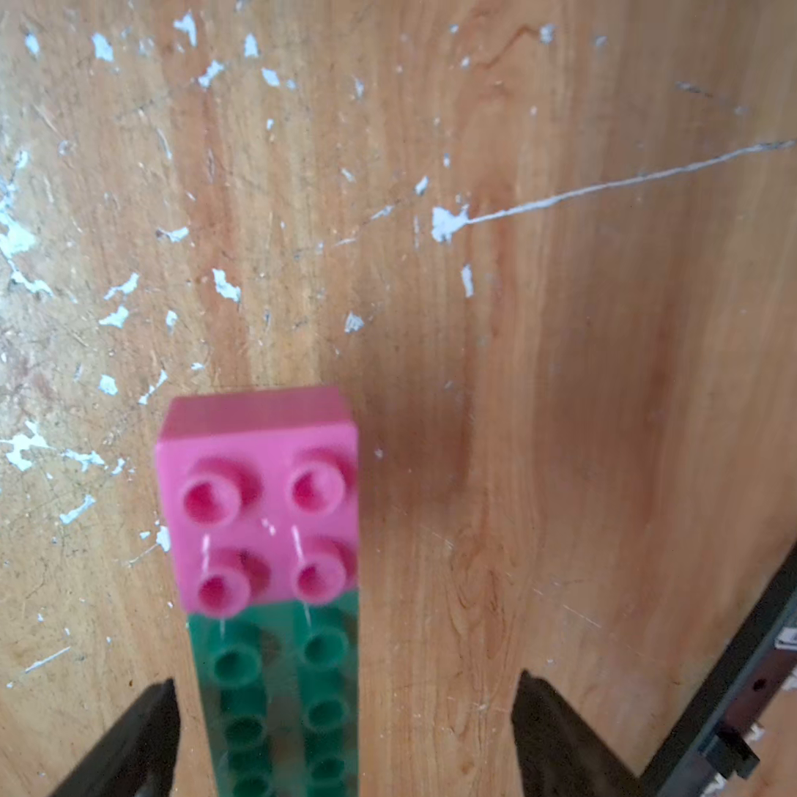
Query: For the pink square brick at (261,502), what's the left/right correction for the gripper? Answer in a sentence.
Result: The lateral offset of the pink square brick at (261,502) from the gripper fingertips is 15 mm left.
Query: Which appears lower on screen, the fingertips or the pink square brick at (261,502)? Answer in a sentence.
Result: The fingertips are lower in the image.
